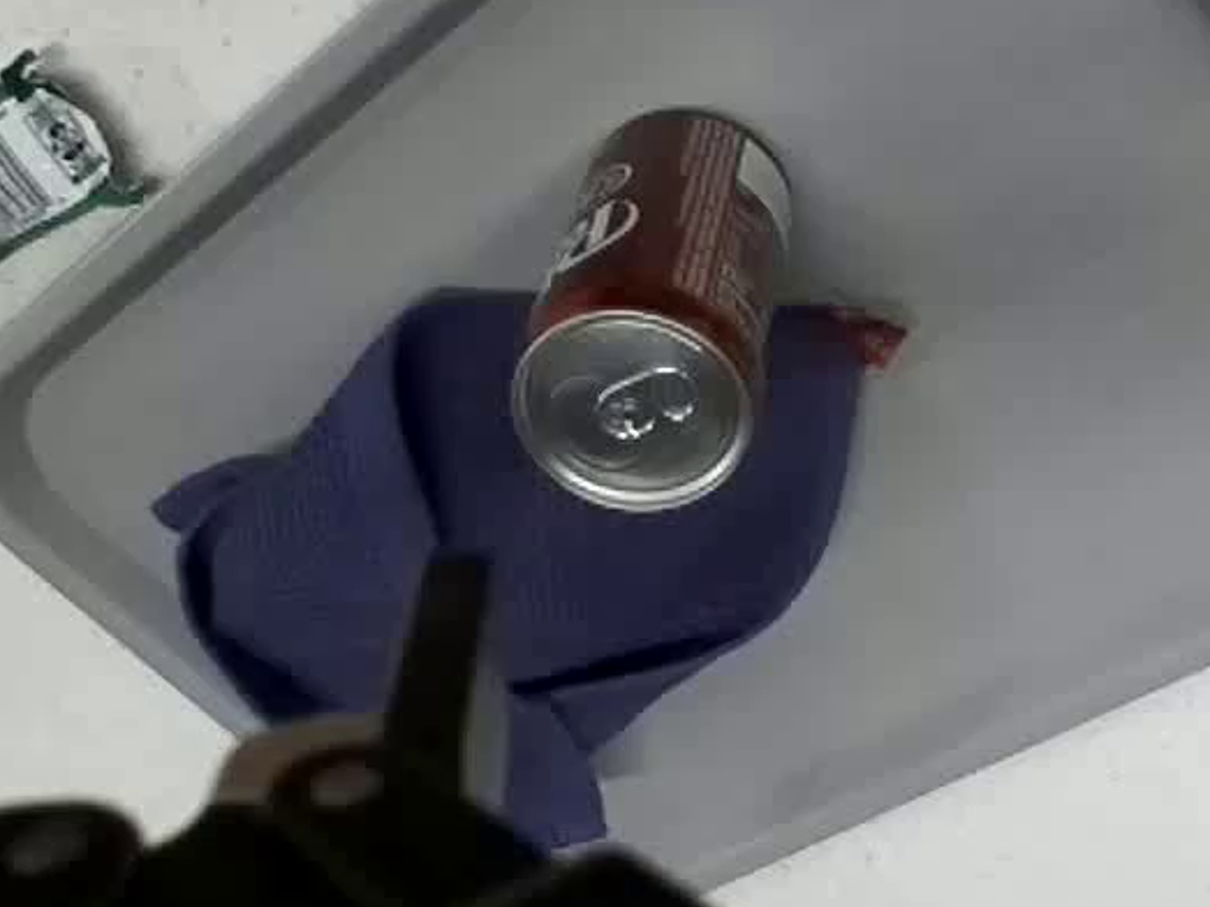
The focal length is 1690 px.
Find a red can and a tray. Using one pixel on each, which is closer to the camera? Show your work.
Red can: pixel (662, 295), depth ≈ 36.6 cm
Tray: pixel (1111, 248), depth ≈ 45.0 cm
Depths: 36.6 < 45.0
Answer: red can
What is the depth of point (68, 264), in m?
0.508
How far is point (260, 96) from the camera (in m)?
0.466
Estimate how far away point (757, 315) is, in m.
0.385
